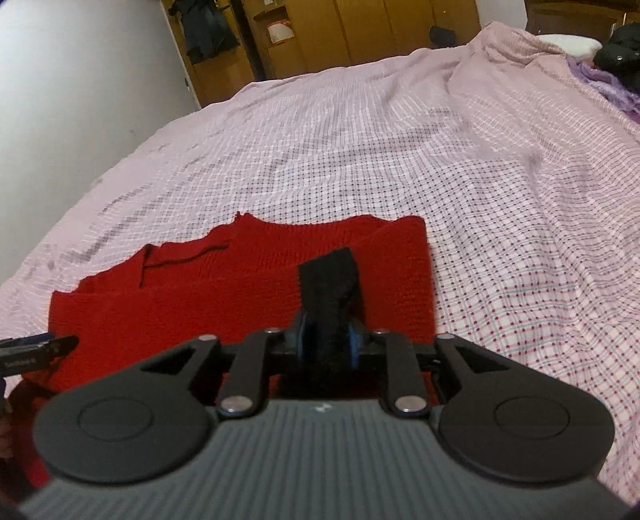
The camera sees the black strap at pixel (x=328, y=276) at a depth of 16.4 centimeters.
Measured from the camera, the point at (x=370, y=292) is 16.9 centimeters away.
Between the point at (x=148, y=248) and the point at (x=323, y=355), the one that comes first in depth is the point at (x=323, y=355).
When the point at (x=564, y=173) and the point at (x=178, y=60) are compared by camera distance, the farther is the point at (x=178, y=60).
